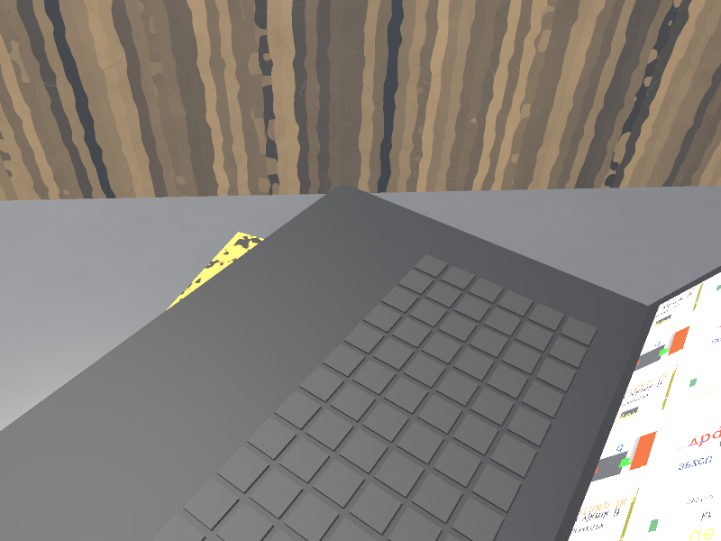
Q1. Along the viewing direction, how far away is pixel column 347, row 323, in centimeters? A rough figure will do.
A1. 31

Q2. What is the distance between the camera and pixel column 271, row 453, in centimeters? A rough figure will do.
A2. 25

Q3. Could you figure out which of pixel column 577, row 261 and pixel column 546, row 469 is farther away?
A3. pixel column 577, row 261

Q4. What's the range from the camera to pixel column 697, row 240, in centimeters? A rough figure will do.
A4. 41

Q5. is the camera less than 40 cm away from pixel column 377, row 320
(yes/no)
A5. yes

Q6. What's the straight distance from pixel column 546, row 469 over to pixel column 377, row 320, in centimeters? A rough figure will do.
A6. 12

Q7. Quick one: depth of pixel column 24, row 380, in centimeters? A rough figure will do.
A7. 29

